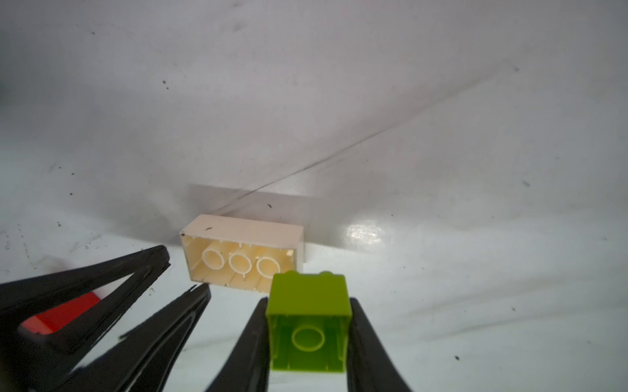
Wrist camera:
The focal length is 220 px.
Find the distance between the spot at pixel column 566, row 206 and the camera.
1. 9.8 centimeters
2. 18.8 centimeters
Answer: 1.
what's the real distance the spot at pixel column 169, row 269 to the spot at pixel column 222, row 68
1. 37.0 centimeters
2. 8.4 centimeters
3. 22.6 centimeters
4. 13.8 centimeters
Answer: 4.
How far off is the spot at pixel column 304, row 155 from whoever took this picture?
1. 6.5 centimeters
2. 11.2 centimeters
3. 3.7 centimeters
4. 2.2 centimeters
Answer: 2.
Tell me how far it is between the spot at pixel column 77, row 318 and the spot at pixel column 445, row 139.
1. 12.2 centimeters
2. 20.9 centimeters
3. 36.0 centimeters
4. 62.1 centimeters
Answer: 2.
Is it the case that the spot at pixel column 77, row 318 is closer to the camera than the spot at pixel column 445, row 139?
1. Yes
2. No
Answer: 2.
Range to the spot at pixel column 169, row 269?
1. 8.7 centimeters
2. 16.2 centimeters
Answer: 2.
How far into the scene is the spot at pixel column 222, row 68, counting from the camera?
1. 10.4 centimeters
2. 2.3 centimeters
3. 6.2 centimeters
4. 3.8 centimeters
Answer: 1.
